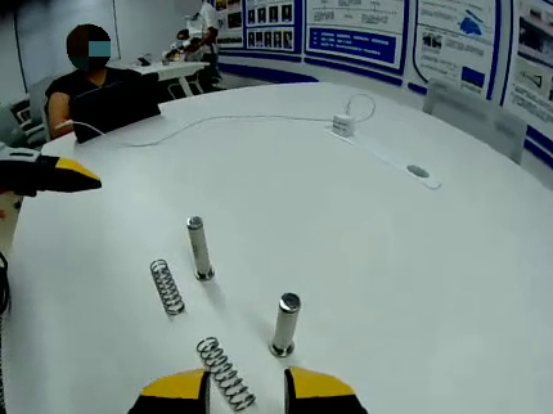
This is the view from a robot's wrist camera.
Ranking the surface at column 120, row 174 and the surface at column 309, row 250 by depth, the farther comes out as the surface at column 120, row 174.
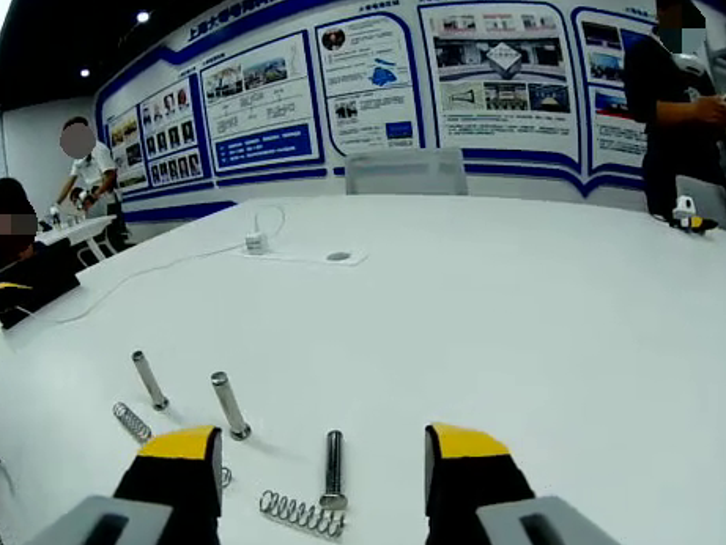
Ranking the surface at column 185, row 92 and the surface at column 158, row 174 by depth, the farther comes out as the surface at column 158, row 174.
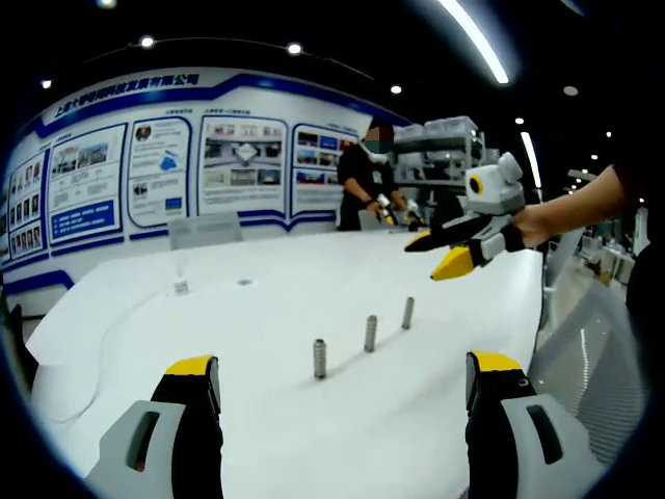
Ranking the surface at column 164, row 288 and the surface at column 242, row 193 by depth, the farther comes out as the surface at column 242, row 193.
